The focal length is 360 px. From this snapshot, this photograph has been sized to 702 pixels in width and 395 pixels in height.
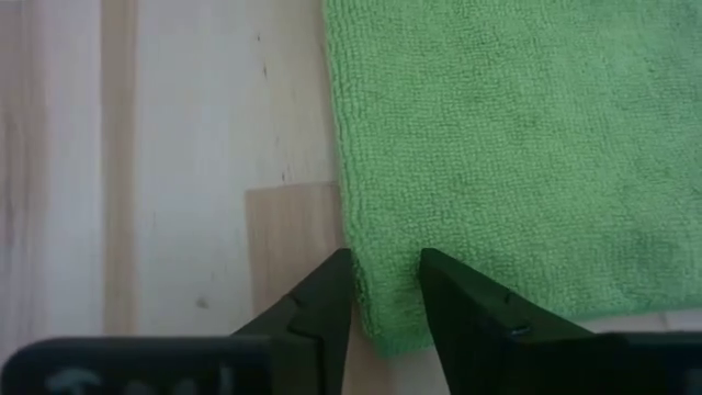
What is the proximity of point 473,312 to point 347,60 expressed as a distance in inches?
3.65

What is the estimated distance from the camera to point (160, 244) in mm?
108

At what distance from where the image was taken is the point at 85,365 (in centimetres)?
3.5

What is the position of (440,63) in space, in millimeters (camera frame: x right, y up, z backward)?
(32, 49, -128)

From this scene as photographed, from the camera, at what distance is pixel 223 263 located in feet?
0.356

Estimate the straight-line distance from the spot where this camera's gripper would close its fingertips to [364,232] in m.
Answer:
0.011

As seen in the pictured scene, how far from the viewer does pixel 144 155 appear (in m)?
0.113

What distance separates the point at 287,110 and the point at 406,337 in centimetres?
8.2

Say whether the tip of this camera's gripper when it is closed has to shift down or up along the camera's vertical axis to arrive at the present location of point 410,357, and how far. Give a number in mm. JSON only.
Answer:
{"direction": "down", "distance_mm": 30}

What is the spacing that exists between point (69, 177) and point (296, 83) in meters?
0.077

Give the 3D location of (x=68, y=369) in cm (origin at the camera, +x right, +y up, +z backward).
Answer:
(-2.8, -1.7, -3.5)

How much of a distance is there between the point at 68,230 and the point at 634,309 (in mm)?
180

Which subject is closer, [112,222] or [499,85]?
[112,222]

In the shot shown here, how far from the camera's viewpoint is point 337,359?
82 mm

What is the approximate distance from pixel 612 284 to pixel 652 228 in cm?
2.6

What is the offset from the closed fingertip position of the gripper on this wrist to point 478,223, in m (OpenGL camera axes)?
(0.031, 0.011, -0.007)

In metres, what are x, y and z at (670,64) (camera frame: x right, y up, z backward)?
(0.123, 0.052, -0.137)

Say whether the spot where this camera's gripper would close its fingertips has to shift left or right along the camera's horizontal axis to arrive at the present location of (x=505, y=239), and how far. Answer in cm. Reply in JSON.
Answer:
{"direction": "right", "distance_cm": 3.9}

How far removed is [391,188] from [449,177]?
0.020 metres

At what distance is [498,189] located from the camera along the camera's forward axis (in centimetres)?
12.0

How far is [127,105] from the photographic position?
4.55 inches

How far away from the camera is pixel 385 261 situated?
111 millimetres

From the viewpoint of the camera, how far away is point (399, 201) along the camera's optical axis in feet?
0.380
